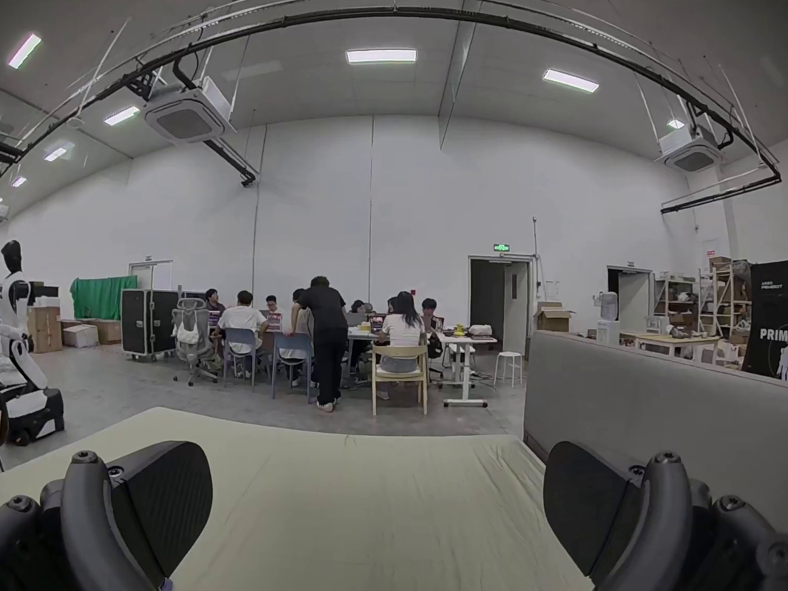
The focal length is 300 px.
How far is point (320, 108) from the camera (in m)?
5.704
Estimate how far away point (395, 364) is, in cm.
292.0
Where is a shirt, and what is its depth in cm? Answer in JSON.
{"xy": [322, 300], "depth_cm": 302.2}
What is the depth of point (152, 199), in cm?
623.0
